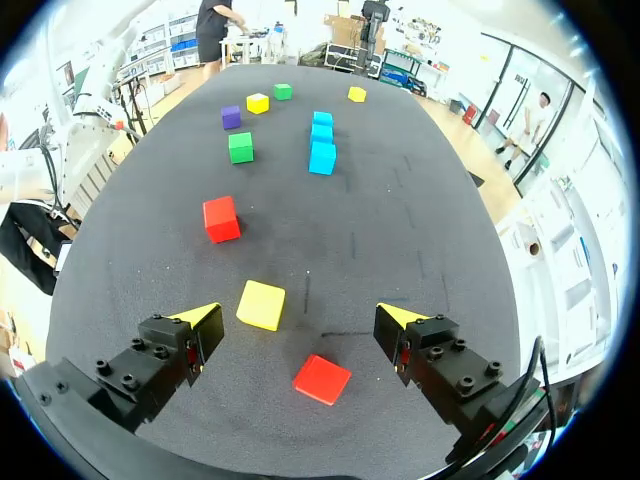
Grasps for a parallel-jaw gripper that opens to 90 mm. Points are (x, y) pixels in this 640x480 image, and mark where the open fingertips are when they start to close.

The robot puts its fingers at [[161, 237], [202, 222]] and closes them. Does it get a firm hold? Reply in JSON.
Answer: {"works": false, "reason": "misses"}

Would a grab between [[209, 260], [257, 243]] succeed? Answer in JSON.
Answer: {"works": false, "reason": "misses"}

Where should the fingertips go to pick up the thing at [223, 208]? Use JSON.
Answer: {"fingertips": [[200, 231], [248, 219]]}

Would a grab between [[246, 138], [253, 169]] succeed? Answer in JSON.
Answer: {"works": true}

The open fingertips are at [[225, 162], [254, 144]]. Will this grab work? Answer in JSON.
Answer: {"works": true}

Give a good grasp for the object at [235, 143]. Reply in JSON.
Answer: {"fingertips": [[223, 156], [260, 151]]}

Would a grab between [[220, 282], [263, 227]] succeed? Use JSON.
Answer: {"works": false, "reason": "misses"}

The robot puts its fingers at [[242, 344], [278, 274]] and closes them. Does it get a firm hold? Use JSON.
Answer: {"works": true}

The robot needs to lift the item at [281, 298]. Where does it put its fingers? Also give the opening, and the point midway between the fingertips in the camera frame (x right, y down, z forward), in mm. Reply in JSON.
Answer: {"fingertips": [[233, 301], [295, 318]], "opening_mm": 53, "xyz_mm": [-35, 63, 163]}

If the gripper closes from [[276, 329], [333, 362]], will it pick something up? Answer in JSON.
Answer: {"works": false, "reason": "finger_hits_object"}

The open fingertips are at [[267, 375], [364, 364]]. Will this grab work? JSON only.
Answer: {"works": true}

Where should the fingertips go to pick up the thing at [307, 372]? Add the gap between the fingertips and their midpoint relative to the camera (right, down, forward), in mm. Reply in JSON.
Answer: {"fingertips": [[288, 361], [346, 390]], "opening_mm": 54, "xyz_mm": [9, 113, 138]}

